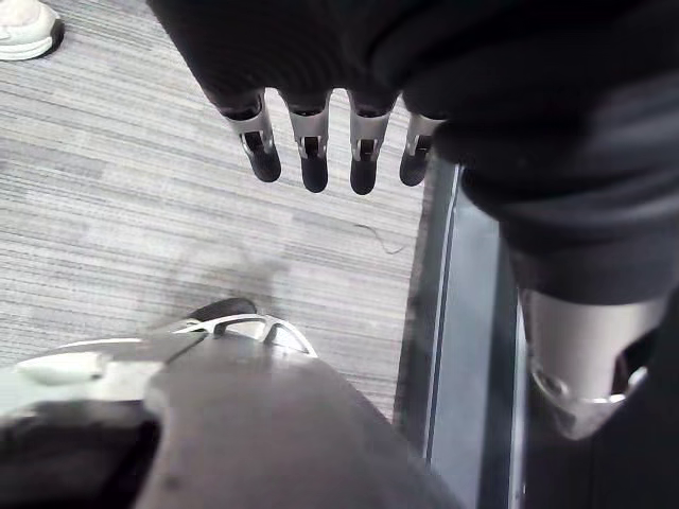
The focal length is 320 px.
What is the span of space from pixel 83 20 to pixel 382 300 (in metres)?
0.729

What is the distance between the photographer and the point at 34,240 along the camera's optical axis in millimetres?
499

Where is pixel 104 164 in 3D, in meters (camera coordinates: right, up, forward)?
(-0.408, 0.164, 0.537)

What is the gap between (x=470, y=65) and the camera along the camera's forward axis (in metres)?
0.053

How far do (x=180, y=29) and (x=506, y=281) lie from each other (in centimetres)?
58.6

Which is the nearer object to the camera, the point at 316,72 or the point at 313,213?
the point at 316,72

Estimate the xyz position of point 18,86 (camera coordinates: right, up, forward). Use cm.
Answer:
(-54.1, 28.9, 51.6)

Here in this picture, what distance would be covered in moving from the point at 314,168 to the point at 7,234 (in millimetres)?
601

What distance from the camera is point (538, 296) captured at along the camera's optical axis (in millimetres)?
78

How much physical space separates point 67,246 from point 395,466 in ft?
2.044

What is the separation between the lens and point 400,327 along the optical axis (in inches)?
24.72

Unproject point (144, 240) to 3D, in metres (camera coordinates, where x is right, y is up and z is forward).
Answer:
(-0.342, 0.039, 0.539)

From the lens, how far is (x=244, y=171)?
1.952 feet

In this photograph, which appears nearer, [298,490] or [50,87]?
[298,490]

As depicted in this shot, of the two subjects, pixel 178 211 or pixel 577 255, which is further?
pixel 178 211

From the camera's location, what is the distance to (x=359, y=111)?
0.128 meters

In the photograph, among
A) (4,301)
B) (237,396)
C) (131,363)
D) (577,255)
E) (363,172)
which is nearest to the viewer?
(577,255)

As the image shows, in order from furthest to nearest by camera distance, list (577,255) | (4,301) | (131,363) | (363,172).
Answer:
(4,301), (363,172), (131,363), (577,255)

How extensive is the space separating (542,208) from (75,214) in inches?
26.12

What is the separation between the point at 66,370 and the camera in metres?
0.159

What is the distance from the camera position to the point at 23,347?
1.578 ft

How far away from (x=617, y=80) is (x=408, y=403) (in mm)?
609

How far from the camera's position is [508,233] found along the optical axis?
7.4 centimetres
